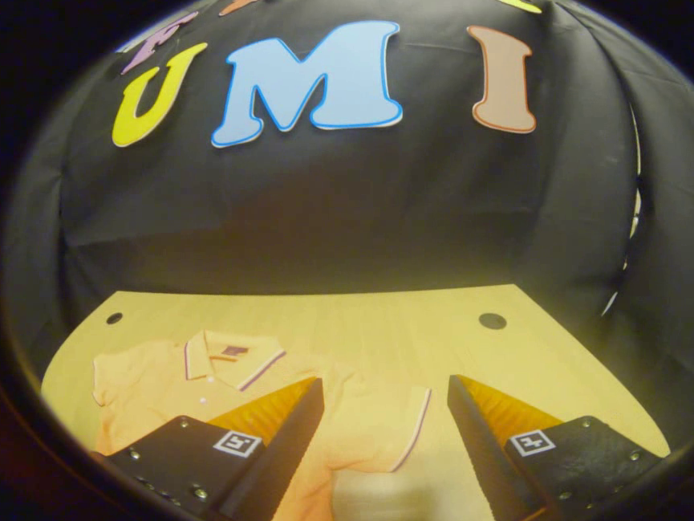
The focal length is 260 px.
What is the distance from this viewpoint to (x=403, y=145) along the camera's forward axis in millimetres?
384

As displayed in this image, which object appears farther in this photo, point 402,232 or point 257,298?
point 257,298

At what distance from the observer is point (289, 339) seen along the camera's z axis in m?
0.392

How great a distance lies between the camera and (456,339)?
1.186ft

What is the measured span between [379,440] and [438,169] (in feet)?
1.512

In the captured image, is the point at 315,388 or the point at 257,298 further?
the point at 257,298

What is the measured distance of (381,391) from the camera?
279 mm

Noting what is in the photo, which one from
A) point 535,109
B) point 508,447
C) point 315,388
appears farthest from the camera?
point 535,109

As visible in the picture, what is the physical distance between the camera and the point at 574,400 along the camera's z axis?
18.3cm

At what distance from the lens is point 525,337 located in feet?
1.095

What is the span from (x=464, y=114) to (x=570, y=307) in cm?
55.0

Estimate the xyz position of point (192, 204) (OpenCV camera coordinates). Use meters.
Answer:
(-0.313, -0.128, 0.435)

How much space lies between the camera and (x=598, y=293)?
396mm

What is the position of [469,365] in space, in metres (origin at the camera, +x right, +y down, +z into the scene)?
(0.168, 0.168, 0.303)

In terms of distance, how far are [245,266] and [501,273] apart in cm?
55.6

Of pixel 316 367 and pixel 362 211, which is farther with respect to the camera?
pixel 362 211

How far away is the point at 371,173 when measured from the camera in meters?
0.411

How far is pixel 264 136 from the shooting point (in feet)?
1.246

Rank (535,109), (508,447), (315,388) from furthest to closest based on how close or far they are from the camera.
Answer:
(535,109)
(315,388)
(508,447)

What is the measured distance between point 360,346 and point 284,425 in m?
0.295

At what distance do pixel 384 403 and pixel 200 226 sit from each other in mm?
476

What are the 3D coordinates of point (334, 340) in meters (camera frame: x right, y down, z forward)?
(-0.022, 0.142, 0.386)

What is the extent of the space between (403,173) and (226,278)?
16.68 inches
